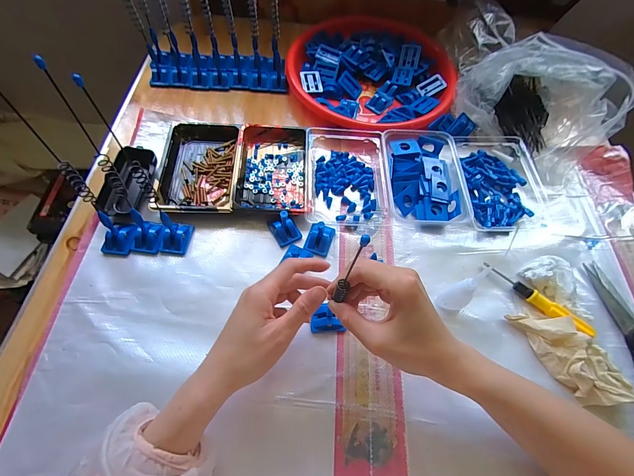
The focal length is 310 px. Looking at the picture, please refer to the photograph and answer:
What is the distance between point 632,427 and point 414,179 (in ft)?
1.273

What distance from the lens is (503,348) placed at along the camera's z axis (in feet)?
1.227

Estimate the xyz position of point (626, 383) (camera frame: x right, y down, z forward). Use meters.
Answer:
(0.350, 0.164, 0.345)

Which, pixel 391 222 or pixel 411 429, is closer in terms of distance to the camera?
pixel 411 429

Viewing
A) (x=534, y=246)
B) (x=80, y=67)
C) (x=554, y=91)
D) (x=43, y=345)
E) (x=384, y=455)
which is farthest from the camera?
(x=80, y=67)

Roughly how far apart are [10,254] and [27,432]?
77.9cm

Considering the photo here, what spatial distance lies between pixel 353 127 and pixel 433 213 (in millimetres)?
187

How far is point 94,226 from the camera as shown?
1.395ft

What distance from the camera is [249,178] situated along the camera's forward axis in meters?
0.469

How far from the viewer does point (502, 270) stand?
1.380 ft

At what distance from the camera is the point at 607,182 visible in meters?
0.511

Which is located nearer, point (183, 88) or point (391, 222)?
point (391, 222)

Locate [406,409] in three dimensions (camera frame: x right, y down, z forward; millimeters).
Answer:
(97, 187, 336)

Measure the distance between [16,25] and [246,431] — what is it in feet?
4.771

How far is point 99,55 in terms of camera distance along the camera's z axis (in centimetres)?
126.2

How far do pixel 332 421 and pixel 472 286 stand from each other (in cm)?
21.2

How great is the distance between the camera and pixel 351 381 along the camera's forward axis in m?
0.348

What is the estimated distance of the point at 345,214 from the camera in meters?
0.461

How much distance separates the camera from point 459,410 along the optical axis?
340 mm

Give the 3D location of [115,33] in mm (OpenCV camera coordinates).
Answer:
(-786, -796, 1247)

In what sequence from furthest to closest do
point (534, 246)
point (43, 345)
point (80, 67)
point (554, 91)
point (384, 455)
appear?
point (80, 67), point (554, 91), point (534, 246), point (43, 345), point (384, 455)

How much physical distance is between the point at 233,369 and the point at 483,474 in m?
0.280
